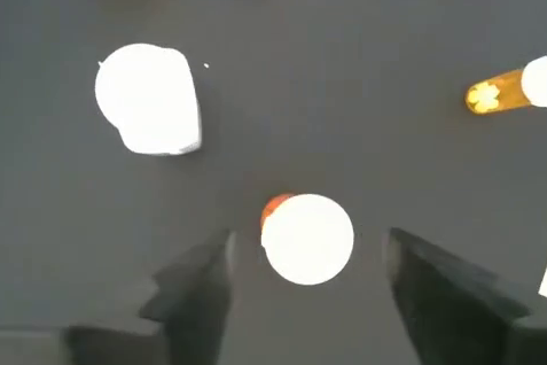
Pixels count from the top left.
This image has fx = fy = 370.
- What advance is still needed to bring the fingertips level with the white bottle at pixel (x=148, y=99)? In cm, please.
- 5.8 cm forward.
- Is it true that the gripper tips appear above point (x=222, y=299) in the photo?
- Yes.
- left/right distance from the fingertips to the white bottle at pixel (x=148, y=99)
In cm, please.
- That's 6.2 cm left.
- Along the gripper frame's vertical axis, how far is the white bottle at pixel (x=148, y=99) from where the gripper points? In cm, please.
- 3.4 cm up relative to the gripper axis.
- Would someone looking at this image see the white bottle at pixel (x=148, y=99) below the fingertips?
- No.
